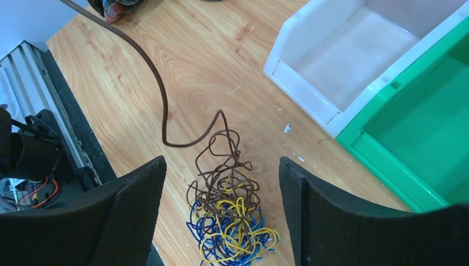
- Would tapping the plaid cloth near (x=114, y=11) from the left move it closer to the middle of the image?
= yes
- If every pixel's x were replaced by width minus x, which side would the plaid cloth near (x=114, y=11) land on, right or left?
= right
